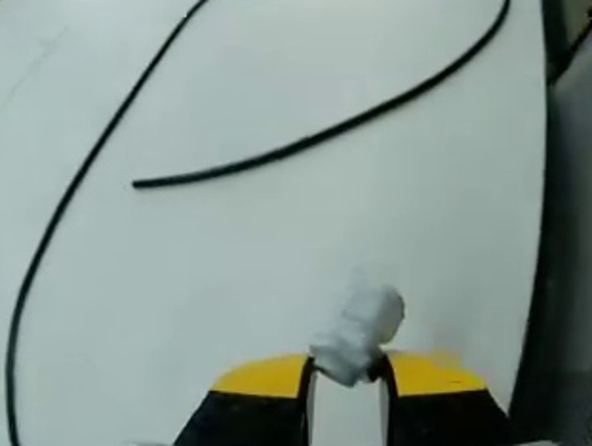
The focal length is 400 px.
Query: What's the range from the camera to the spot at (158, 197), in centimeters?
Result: 26.3
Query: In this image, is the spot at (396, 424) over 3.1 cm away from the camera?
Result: yes
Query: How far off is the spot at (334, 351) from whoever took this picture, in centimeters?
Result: 11.4
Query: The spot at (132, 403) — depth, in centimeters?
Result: 20.3
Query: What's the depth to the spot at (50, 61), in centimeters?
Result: 41.1
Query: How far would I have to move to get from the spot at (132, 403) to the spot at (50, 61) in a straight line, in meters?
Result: 0.421
